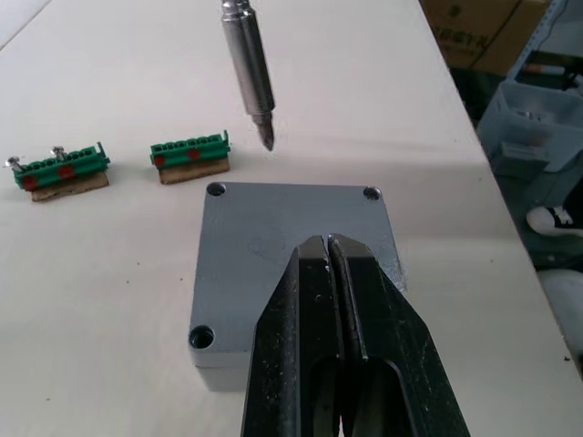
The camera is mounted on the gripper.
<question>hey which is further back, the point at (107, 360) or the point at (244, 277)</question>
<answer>the point at (107, 360)</answer>
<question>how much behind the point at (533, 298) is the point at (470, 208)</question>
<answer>3.7 centimetres</answer>
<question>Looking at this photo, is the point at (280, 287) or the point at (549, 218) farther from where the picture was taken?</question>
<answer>the point at (549, 218)</answer>
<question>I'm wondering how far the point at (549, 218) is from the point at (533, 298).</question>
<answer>102.9 centimetres</answer>
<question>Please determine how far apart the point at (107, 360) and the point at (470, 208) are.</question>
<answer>22.7 centimetres</answer>
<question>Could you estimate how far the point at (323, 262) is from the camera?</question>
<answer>7.7 centimetres</answer>
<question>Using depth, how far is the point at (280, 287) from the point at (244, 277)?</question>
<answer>5.7 centimetres</answer>
